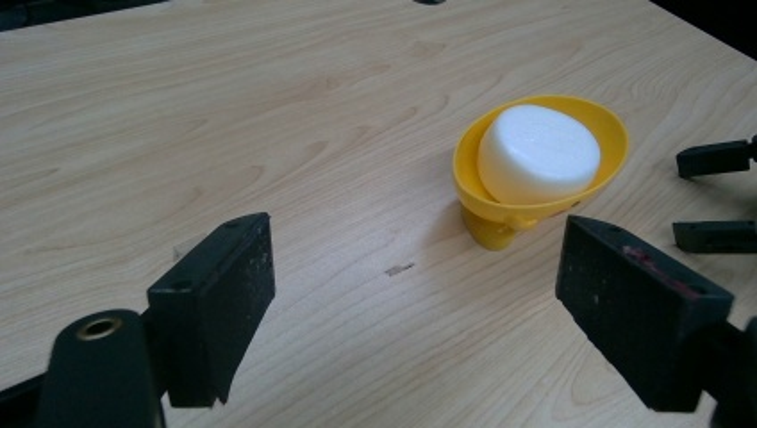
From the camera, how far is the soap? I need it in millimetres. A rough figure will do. 210 mm
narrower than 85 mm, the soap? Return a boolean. True
